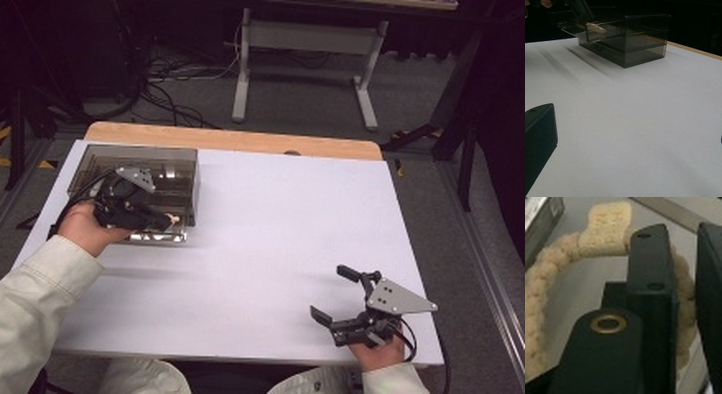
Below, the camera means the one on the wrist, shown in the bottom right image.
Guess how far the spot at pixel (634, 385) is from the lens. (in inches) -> 2.5 inches.
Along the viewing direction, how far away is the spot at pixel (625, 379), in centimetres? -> 6.4 centimetres.
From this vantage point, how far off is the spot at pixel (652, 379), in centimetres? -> 8.3 centimetres.
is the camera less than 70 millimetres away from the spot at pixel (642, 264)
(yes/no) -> No.
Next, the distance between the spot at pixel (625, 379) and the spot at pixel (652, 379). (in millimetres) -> 20 millimetres.
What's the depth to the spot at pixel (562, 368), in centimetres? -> 6.7 centimetres.
